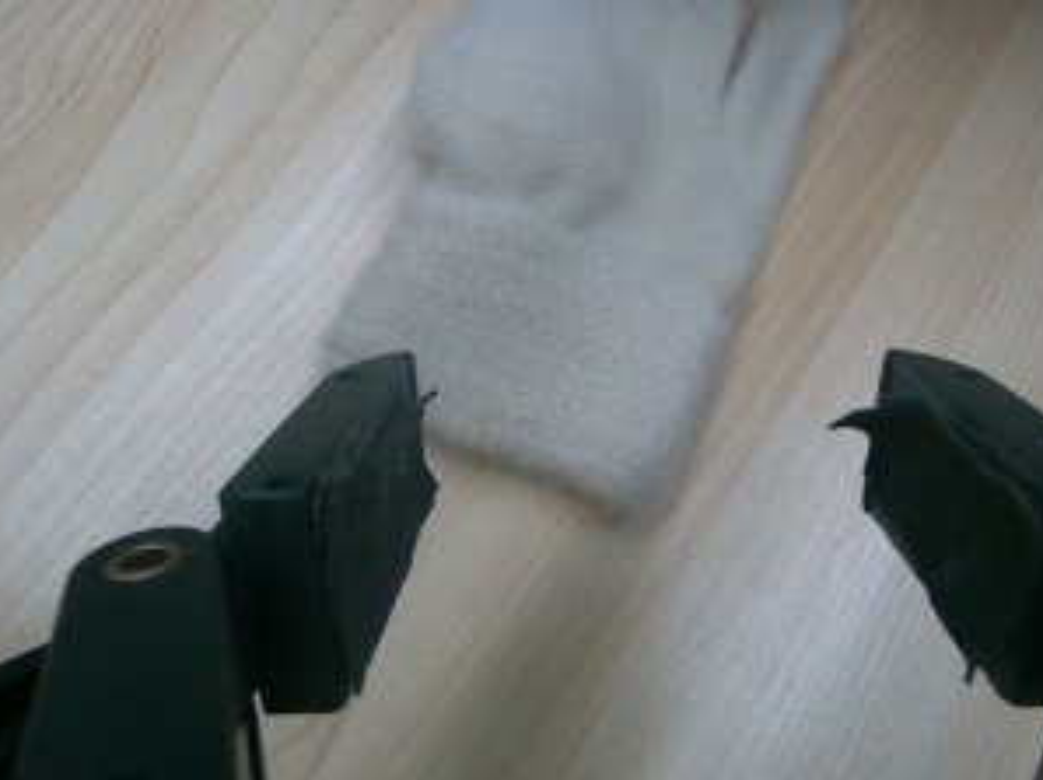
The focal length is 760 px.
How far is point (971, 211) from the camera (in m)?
0.20
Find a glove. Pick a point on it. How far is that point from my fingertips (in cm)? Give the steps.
Where the fingertips would meet: pixel (632, 387), depth ≈ 10.8 cm
Glove: pixel (593, 264), depth ≈ 16.3 cm
Forward = object depth − fingertip depth = 16.3 − 10.8 = 5.5 cm
Right of the fingertips ≈ -0.6 cm
Down from the fingertips ≈ -2.9 cm
Distance = √(forward² + right² + down²) = √(5.5² + (-0.6)² + (-2.9)²) = 6.2 cm
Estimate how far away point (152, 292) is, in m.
0.17
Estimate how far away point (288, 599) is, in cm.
7.3
